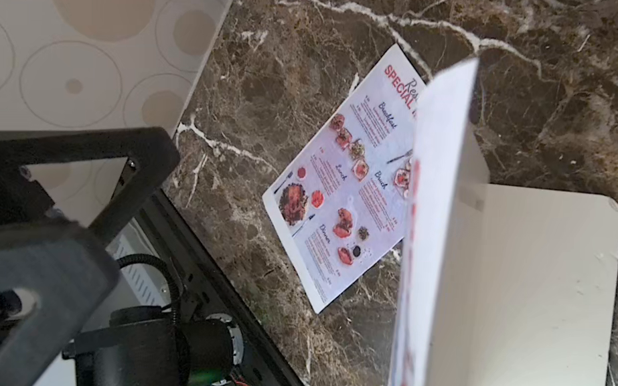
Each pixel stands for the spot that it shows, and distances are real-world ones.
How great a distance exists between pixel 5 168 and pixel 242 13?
0.407 m

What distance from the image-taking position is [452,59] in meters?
0.364

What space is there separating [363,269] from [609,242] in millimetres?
205

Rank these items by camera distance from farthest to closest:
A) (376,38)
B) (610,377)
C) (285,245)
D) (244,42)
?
(244,42) > (285,245) > (376,38) > (610,377)

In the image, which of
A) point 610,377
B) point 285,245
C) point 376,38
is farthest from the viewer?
point 285,245

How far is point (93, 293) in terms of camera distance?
0.111 m

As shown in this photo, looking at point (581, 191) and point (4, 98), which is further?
point (4, 98)

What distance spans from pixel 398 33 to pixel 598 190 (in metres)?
0.215

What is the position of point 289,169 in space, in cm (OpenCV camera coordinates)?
(-1.5, -2.2, 47.9)

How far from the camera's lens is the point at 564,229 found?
0.912ft

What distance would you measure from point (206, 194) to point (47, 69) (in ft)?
0.710

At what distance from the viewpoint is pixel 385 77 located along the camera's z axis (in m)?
0.406

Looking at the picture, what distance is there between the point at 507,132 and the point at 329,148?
177 mm

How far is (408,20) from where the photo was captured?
39.7 cm

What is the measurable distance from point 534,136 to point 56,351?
0.309 meters

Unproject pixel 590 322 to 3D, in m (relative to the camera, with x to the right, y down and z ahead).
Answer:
(0.186, 0.080, 0.265)

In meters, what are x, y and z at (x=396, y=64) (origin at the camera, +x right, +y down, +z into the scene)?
(0.082, -0.107, 0.399)

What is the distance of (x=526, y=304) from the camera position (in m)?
0.288

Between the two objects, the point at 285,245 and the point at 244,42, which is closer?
the point at 285,245

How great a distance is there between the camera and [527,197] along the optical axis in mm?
294

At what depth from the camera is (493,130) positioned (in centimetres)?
33.4

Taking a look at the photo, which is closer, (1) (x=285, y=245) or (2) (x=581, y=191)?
(2) (x=581, y=191)

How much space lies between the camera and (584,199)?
27.3cm
